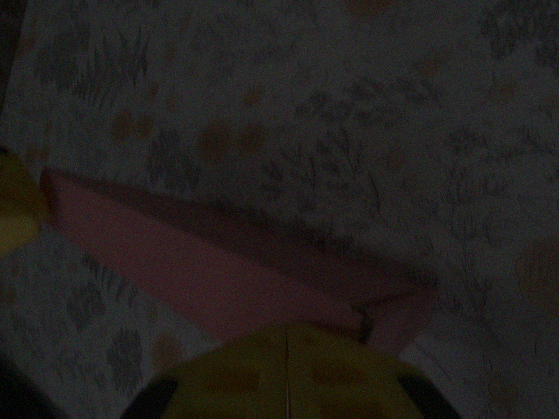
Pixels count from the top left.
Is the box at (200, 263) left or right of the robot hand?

Left.

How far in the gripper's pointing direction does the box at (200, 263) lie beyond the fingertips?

2.9 centimetres.

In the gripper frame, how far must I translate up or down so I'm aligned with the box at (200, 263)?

0.5 centimetres up.

